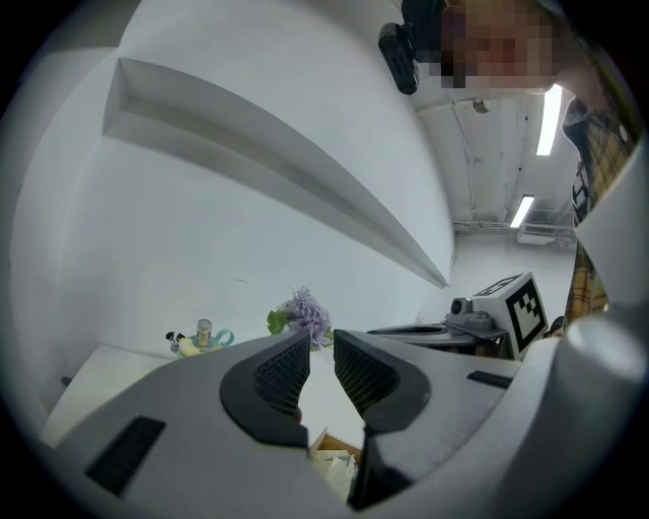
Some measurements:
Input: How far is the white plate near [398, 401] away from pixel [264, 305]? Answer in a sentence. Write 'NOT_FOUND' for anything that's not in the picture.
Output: NOT_FOUND
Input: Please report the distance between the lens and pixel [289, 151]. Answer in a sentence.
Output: It's about 44.1 cm away.
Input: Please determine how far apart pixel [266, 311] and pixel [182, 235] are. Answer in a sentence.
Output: My estimate is 34.9 cm.
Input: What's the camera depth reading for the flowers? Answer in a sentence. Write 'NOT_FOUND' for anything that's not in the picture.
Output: I'd say 22.7 cm.
